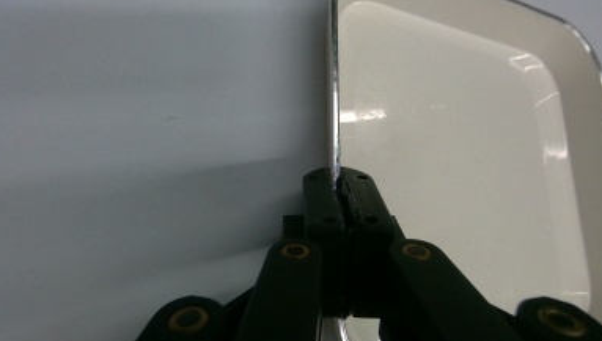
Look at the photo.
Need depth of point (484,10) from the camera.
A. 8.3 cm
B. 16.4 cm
B

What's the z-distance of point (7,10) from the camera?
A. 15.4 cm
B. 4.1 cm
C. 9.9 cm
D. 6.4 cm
C

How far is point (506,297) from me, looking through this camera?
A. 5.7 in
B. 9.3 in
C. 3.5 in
A

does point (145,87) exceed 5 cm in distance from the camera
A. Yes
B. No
A

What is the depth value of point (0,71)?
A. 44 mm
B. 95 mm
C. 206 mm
B

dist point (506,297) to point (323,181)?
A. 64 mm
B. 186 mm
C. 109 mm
C

